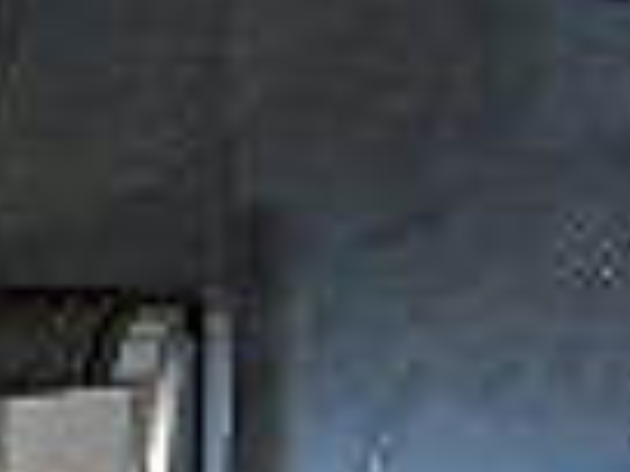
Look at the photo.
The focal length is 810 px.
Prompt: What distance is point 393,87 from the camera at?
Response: 42.8 cm, roughly.

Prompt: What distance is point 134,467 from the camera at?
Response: 31.1 cm, roughly.

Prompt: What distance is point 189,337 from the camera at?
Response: 36.3 cm, roughly.

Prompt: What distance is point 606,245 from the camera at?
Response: 40.6 cm, roughly.

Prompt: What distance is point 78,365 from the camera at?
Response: 32.6 cm, roughly.

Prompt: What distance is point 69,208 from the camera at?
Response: 45.6 cm, roughly.

